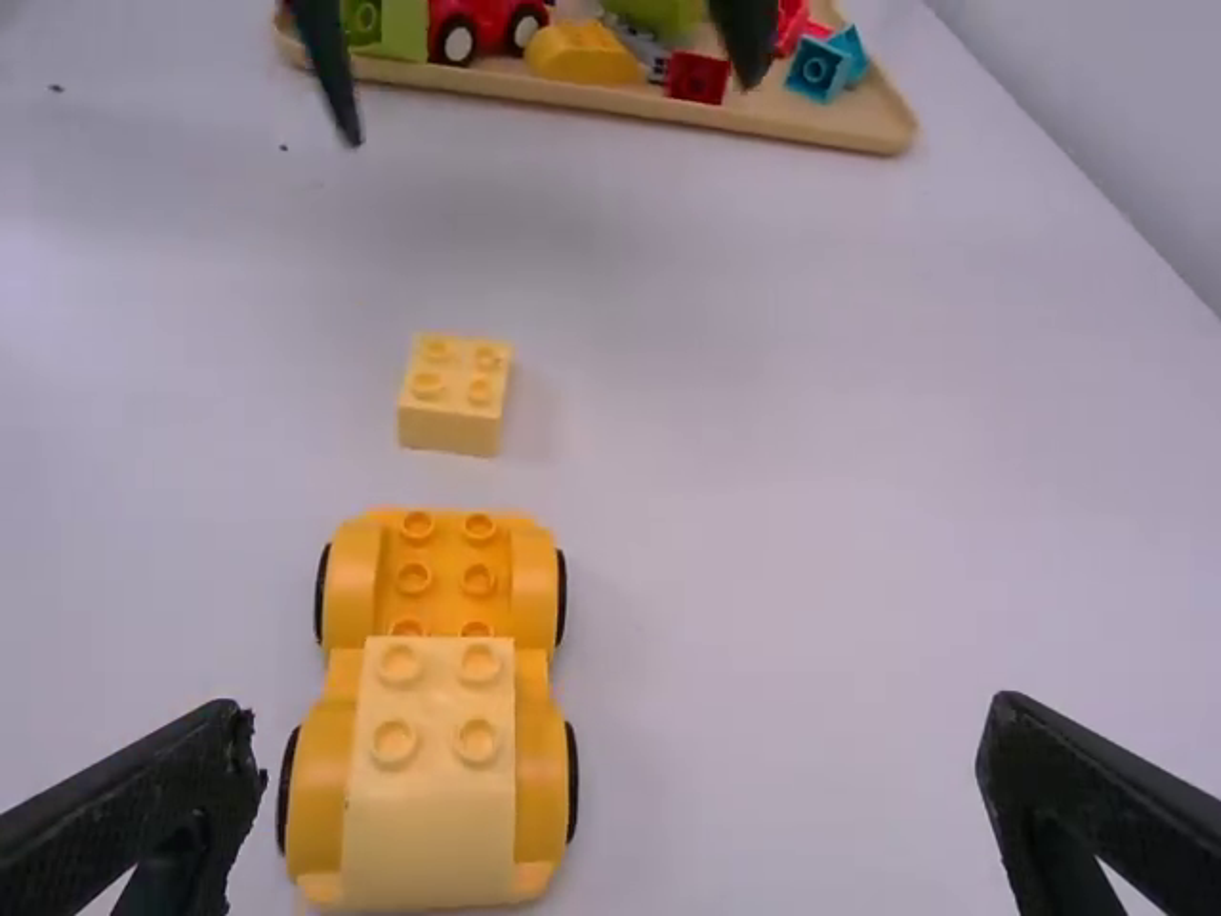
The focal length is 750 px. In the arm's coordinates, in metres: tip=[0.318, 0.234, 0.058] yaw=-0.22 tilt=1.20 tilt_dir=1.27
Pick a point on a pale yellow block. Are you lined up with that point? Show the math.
Pale yellow block: pixel (430, 785)
Going straight down, the gripper lands at: (545, 889)
Offset right in the image ≈ -0.024 m
Offset up in the image ≈ 0.013 m
Image right, in the arm's axes = (cos(yaw), sin(yaw)) = (cos(-0.22), sin(-0.22)) = (0.976, -0.218)
Image up, in the arm's axes = (-sin(yaw), cos(yaw)) = (0.218, 0.976)
Move = offset right × image right + offset up × image up = -0.024 × (0.976, -0.218) + 0.013 × (0.218, 0.976) = (-0.021, 0.018) m
Goal = tip + move = (0.318, 0.234) + (-0.021, 0.018) = (0.297, 0.252) m
Length of the move = √((-0.021)² + 0.018²) = 0.028 m
Lined up (within 0.02 m)? 0.028 ≥ 0.02, so no
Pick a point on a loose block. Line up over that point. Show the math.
Loose block: pixel (455, 394)
Going straight down, the gripper lands at: (545, 889)
Offset right in the image ≈ -0.037 m
Offset up in the image ≈ 0.137 m
Image right, in the arm's axes = (cos(yaw), sin(yaw)) = (cos(-0.22), sin(-0.22)) = (0.976, -0.218)
Image up, in the arm's axes = (-sin(yaw), cos(yaw)) = (0.218, 0.976)
Move = offset right × image right + offset up × image up = -0.037 × (0.976, -0.218) + 0.137 × (0.218, 0.976) = (-0.006, 0.142) m
Goal = tip + move = (0.318, 0.234) + (-0.006, 0.142) = (0.312, 0.376) m
Length of the move = √((-0.006)² + 0.142²) = 0.142 m
Lined up before the move (within 0.02 m)? 0.142 ≥ 0.02, so no
